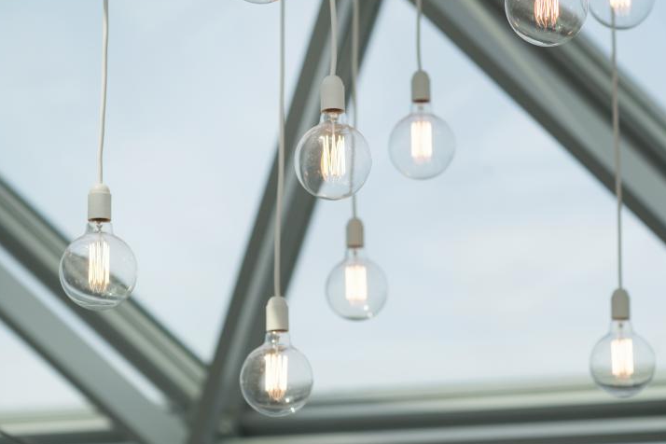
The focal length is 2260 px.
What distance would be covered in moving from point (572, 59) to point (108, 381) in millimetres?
3116

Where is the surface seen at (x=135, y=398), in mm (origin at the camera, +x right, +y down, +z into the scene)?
(-879, 787, 10082)

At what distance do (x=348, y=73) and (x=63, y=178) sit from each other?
197 centimetres

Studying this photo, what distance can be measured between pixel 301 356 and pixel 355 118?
881 mm

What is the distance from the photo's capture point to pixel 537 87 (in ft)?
25.0

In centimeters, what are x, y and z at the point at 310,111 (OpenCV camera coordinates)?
(-8, -40, 812)

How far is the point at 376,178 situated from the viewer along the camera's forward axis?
29.5 feet

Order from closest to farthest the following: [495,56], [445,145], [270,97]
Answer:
[445,145] → [495,56] → [270,97]

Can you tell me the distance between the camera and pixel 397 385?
974cm

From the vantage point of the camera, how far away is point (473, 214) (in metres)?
8.84

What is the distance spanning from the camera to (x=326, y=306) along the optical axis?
9.56 meters

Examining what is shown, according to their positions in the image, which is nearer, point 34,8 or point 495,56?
point 495,56

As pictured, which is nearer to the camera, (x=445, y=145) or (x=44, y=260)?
(x=445, y=145)

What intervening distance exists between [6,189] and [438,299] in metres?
2.02

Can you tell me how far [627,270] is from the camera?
28.3 ft

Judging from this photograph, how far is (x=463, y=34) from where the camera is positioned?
298 inches

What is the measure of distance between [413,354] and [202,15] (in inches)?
70.2

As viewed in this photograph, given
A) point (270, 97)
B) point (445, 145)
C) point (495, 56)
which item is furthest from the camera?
point (270, 97)

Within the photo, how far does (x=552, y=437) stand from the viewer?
29.9 feet

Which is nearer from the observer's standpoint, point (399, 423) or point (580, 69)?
point (580, 69)

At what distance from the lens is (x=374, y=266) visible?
17.8ft

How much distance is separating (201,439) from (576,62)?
9.40 feet

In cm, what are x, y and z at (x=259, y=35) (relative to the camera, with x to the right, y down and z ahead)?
(-28, -72, 875)
